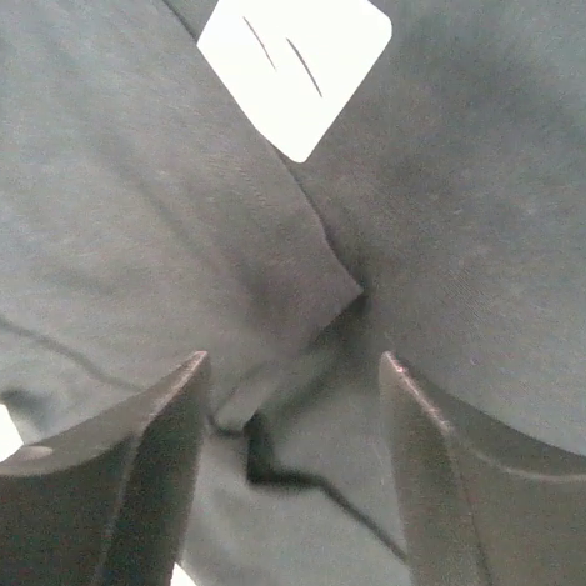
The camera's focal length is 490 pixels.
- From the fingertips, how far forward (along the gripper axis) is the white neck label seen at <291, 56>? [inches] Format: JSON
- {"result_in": 3.1}
